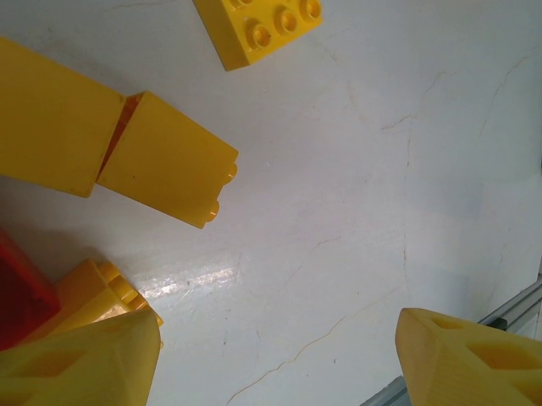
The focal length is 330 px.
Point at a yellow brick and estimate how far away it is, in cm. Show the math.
Location: (59, 116)
Endpoints: (21, 180), (63, 67)
Size in the image = sqrt((63 - 21)^2 + (180 - 67)^2) = 121 px
Real size: about 3.1 cm
Distance from the camera = focal length * real size / size in the image = 330 * 3.1 / 121 = 8.5 cm
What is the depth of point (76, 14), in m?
0.111
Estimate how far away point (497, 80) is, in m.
0.329
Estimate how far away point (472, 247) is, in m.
0.355
